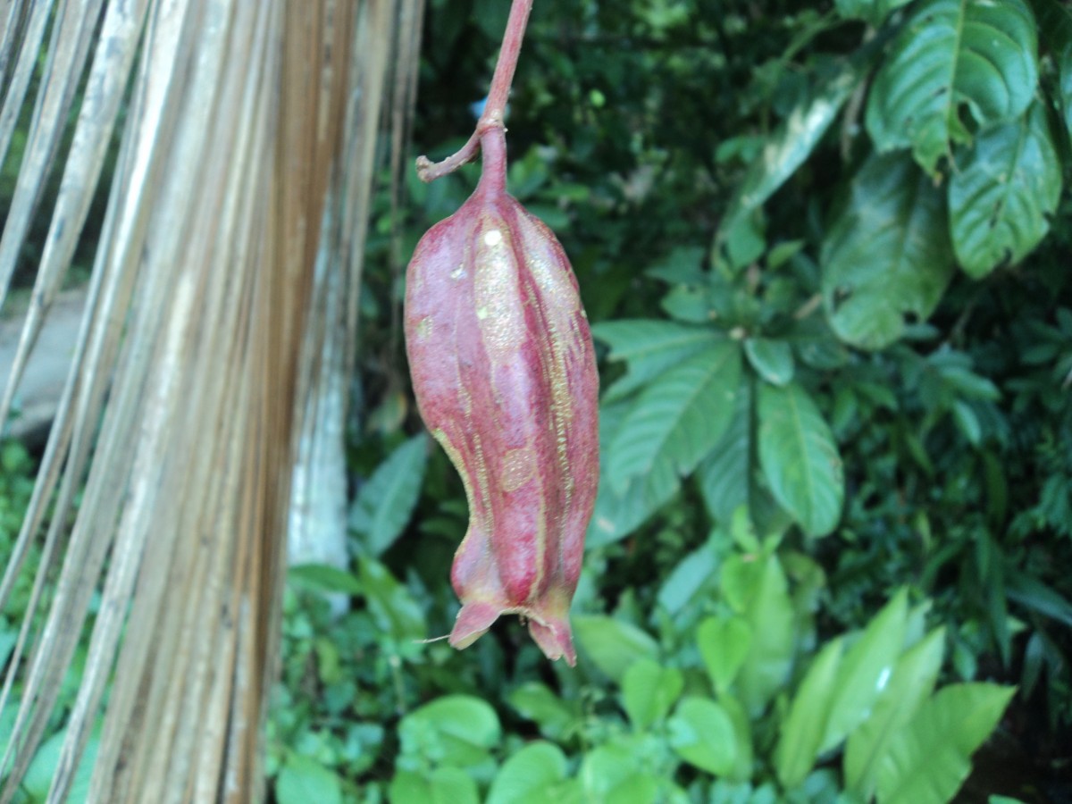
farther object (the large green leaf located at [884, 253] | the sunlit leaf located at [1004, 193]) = the large green leaf
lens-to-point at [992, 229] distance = 664 millimetres
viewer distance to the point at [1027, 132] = 645 millimetres
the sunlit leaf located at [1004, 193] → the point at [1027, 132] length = 31 millimetres
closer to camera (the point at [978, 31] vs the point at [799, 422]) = the point at [978, 31]
